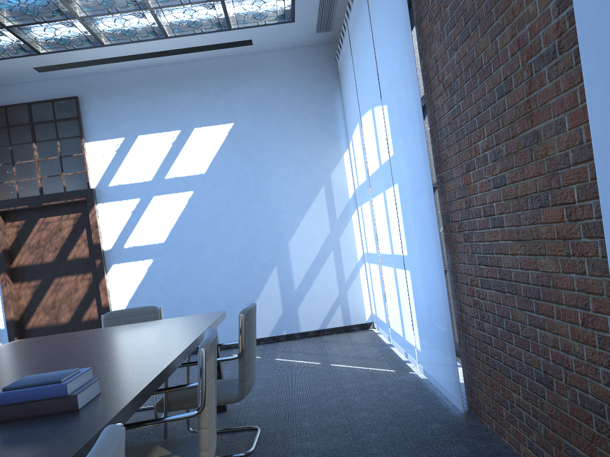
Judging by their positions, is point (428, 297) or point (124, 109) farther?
point (124, 109)

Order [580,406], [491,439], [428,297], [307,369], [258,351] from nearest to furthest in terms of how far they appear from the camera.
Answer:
1. [580,406]
2. [491,439]
3. [428,297]
4. [307,369]
5. [258,351]

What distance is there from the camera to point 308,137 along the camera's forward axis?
23.9ft

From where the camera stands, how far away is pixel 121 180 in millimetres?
7225

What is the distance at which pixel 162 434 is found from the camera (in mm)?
3993

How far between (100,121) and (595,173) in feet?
22.3

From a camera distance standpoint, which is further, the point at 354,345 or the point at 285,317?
the point at 285,317

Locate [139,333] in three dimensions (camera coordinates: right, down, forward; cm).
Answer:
(-118, 60, 377)

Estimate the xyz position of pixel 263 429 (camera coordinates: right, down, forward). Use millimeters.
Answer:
(-297, 1294, 3782)

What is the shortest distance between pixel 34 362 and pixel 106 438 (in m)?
2.32

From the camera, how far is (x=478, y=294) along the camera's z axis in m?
3.09

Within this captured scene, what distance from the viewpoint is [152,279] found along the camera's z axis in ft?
23.7

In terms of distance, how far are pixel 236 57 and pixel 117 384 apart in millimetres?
6025

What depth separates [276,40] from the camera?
695 cm

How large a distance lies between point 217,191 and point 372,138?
2.67 metres

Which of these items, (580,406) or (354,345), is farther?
(354,345)

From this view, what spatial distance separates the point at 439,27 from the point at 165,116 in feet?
16.2

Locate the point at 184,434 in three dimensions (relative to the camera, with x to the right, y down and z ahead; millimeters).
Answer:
(-894, 1377, 3933)

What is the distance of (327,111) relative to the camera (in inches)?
287

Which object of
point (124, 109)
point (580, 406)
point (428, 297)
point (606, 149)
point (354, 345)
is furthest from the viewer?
point (124, 109)

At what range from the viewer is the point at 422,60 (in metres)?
3.54

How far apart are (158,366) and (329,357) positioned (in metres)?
3.61

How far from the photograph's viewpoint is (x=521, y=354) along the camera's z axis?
258 centimetres
